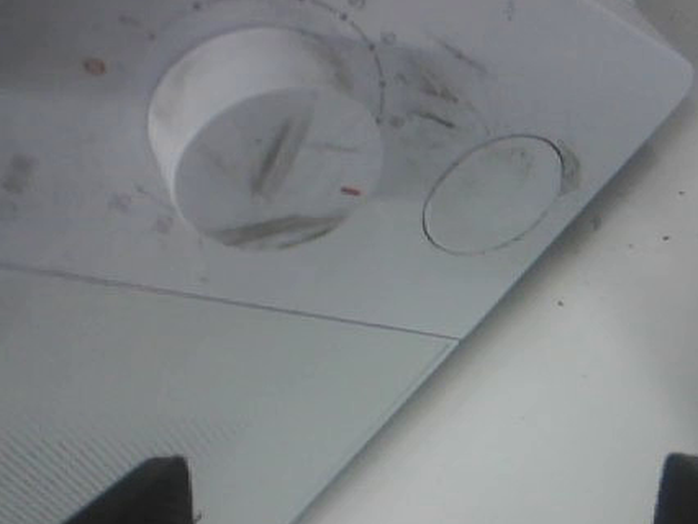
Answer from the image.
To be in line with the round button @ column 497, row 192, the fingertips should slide 1.8 cm right.
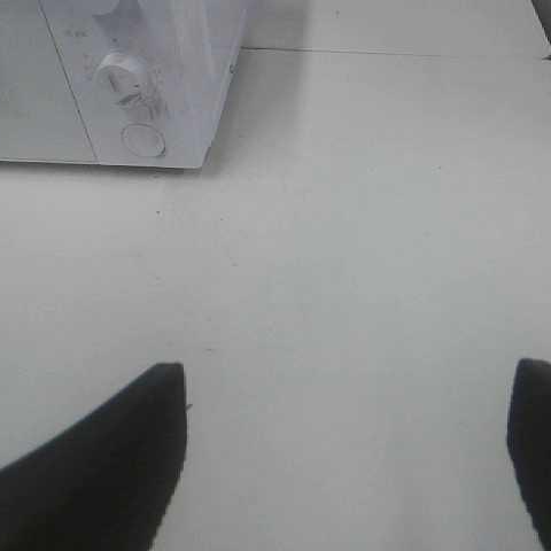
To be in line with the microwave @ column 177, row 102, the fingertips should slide 13.2 cm left.
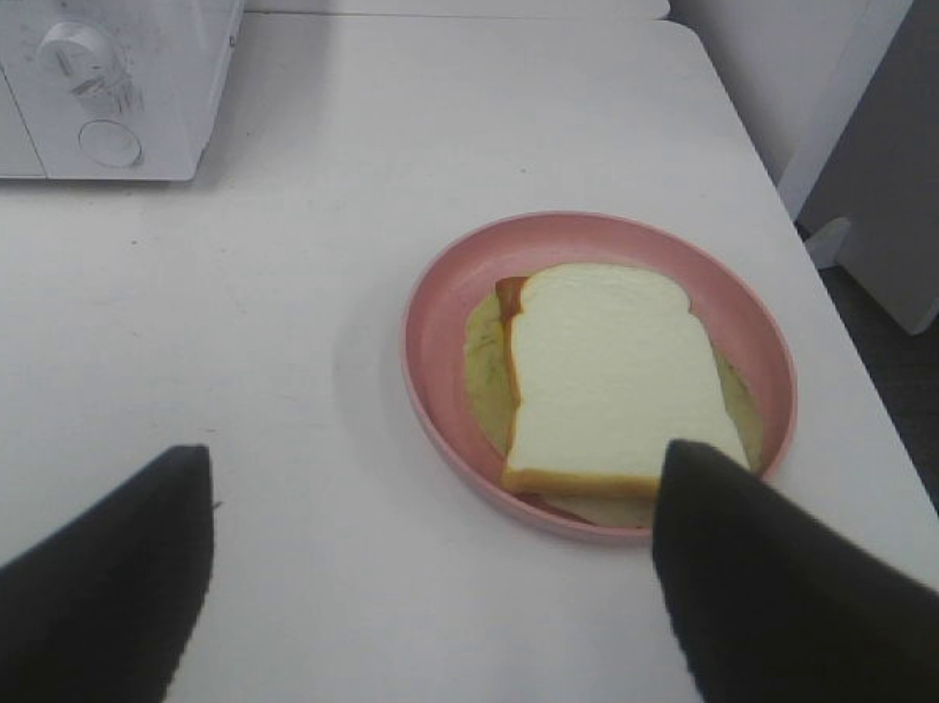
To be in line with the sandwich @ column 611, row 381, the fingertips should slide 8.9 cm right.
